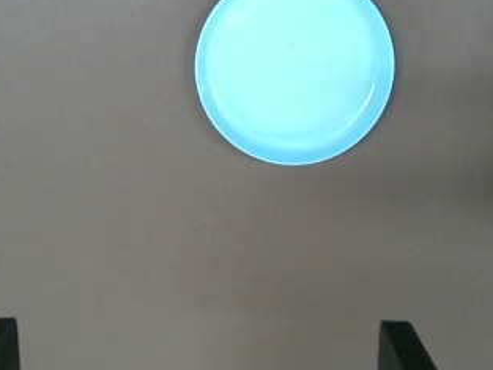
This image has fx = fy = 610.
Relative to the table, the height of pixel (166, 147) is 0 millimetres.
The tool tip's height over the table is 444 millimetres.
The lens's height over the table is 595 millimetres.
